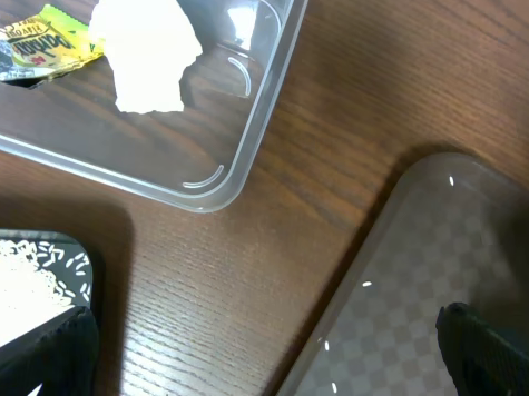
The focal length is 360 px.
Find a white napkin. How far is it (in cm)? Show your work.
Pixel: (140, 23)
Edge pixels: (105, 54), (201, 54)
Size in the image = 201 - 105 = 96 px
Actual size: about 6.3 cm
Distance from the camera = focal length * actual size / size in the image = 360 * 6.3 / 96 = 23.6 cm
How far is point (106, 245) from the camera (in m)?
0.25
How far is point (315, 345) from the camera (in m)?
0.25
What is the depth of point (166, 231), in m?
0.25
